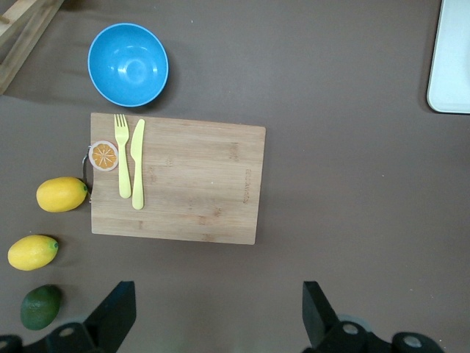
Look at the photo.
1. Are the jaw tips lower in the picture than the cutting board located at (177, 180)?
yes
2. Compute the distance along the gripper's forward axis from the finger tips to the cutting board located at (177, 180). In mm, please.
393 millimetres
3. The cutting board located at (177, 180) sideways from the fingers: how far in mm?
left 107 millimetres
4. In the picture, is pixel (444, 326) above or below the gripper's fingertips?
below
